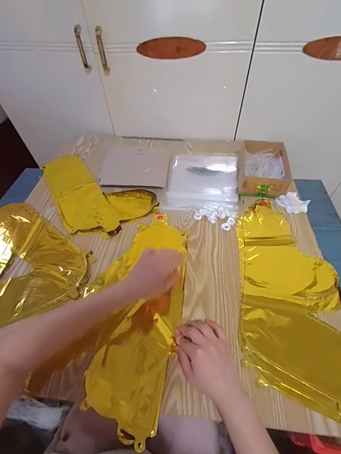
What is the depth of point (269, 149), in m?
0.630
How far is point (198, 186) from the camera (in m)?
0.675
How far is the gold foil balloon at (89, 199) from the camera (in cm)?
65.7
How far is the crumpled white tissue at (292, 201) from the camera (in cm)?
58.9
